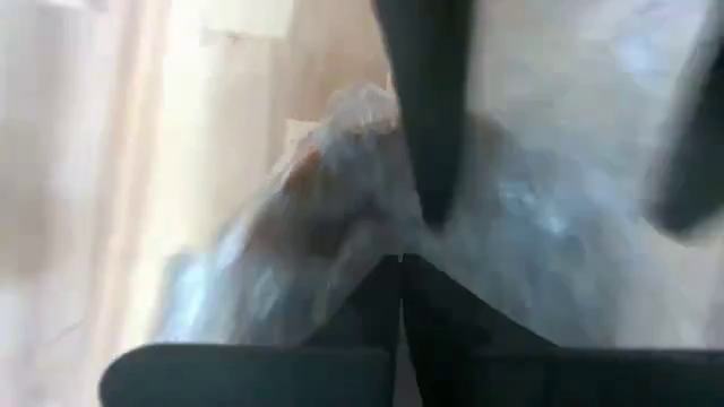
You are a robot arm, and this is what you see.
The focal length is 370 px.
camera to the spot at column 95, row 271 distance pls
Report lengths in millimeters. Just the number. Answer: 183
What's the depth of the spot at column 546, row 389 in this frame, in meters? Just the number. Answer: 0.037
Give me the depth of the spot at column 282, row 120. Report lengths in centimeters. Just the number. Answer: 17.7
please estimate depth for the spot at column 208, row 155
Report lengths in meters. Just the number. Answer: 0.179
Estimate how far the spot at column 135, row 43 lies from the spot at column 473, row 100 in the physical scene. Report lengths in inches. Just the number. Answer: 6.5
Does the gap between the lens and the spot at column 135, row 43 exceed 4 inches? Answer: yes
